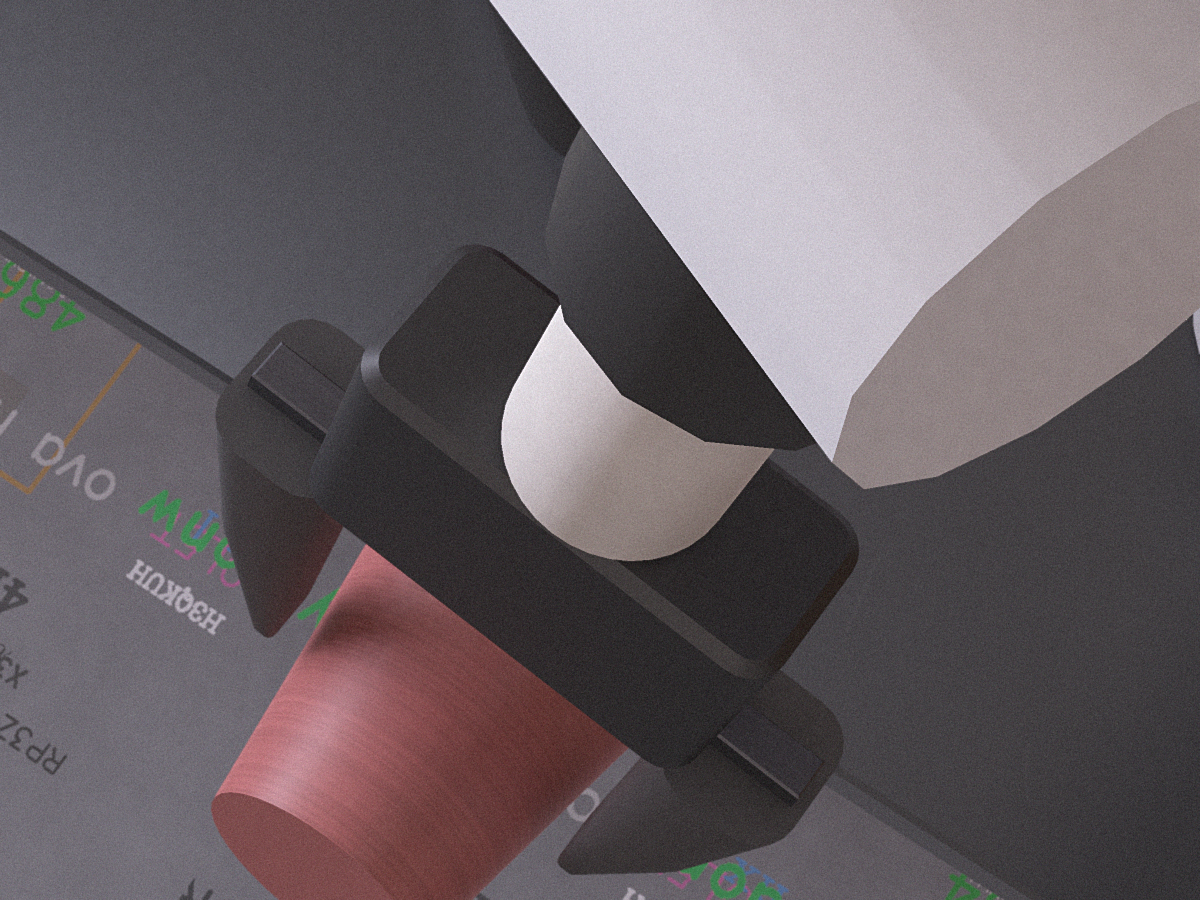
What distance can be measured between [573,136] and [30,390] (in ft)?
2.434

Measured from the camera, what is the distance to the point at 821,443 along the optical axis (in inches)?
16.38

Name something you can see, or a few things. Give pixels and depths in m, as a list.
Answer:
- cup (402, 755): 0.682 m

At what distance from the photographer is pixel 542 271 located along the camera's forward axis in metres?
0.937

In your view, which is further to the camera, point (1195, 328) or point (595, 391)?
point (1195, 328)

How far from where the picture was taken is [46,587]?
5.168 ft

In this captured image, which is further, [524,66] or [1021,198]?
[524,66]

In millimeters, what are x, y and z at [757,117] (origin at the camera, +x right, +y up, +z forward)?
(20, 41, 400)

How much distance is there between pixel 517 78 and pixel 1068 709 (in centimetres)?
23.7

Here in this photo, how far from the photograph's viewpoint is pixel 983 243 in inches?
15.11

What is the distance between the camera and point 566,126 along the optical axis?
921 mm

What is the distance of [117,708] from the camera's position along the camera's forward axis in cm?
155.0

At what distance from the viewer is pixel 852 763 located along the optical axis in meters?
0.878

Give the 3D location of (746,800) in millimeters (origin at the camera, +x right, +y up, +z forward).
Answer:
(28, -68, 618)

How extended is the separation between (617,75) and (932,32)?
0.047m

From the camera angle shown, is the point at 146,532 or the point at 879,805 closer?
the point at 879,805

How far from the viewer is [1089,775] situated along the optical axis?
2.849 feet

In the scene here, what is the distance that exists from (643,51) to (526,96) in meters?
0.516
